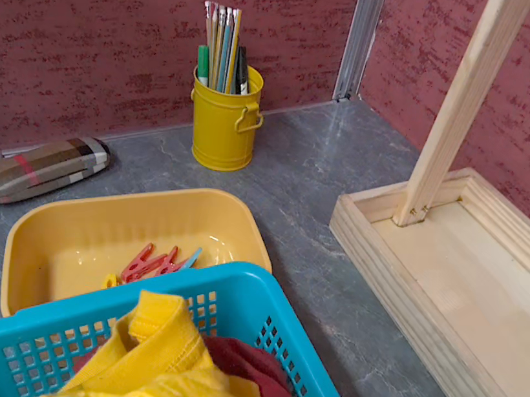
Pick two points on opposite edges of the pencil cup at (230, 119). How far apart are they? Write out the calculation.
True span ≈ 9.6 cm
Opposite edges: (194, 121), (263, 118)
Span in pixels = √((263 - 194)² + (121 - 118)²) = 69 px
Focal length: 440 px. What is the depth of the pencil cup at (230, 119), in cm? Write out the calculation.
Distance = focal length × true span / span in pixels = 440 × 9.6 / 69 = 61.2 cm
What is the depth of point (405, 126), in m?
0.798
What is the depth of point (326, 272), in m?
0.538
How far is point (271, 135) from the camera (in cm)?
72.1
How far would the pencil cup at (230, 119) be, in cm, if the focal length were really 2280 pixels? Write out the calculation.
Distance = focal length × true span / span in pixels = 2280 × 9.6 / 69 = 317.2 cm
